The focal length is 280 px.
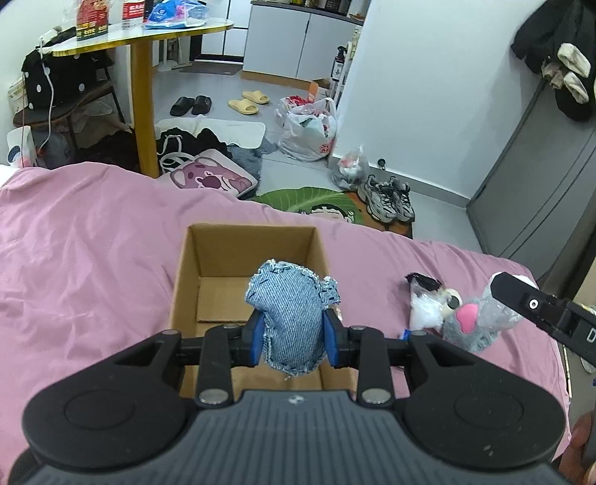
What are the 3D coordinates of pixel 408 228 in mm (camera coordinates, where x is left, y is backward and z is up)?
(-522, -1200, 98)

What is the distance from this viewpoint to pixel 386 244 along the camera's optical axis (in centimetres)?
45.1

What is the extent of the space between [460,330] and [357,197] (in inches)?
39.62

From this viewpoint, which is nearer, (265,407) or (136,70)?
(265,407)

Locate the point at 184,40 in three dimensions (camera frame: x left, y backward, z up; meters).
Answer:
(1.116, -2.045, 2.111)

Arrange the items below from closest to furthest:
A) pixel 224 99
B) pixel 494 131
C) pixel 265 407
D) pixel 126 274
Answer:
pixel 265 407 → pixel 126 274 → pixel 494 131 → pixel 224 99

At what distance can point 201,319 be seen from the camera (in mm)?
309

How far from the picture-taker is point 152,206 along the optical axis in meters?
0.402

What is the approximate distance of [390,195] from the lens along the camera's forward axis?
116.9cm

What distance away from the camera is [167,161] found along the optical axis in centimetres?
106.0

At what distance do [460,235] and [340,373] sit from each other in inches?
53.62

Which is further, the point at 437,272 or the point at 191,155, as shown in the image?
the point at 191,155

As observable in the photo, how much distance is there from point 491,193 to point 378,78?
0.874 metres

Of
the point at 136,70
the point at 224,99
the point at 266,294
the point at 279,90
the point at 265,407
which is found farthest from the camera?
the point at 279,90

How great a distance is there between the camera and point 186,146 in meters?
1.084

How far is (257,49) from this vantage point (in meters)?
1.857

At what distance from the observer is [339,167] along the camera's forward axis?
1.261 metres

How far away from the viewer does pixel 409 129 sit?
1194 millimetres

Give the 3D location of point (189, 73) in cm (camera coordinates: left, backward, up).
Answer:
(97.4, -204.9, 162.5)

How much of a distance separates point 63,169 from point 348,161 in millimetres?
1105

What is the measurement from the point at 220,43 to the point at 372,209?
2.402 m

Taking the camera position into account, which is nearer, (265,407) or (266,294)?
(265,407)

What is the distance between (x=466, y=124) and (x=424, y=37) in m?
0.489
